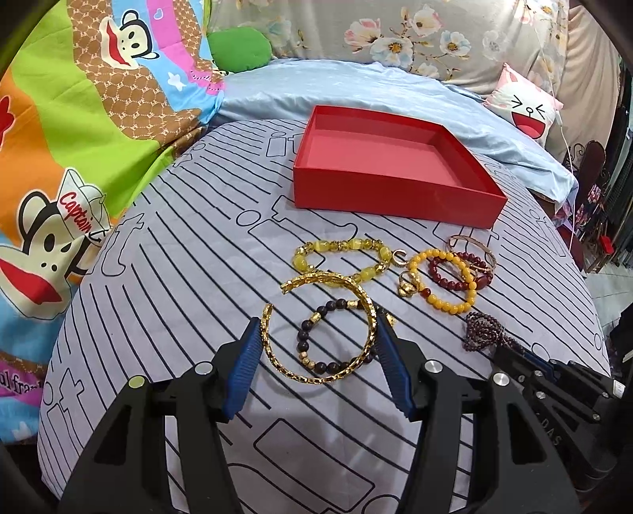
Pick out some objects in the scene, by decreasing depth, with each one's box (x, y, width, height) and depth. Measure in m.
- light blue sheet: [212, 59, 366, 151], 0.503 m
- red box: [294, 106, 213, 123], 0.327 m
- yellow bead bracelet: [398, 249, 79, 66], 0.200 m
- dark beaded bracelet bundle: [428, 252, 65, 39], 0.194 m
- dark beaded bracelet bundle: [463, 312, 55, 39], 0.158 m
- dark beaded bracelet bundle: [297, 299, 80, 76], 0.148 m

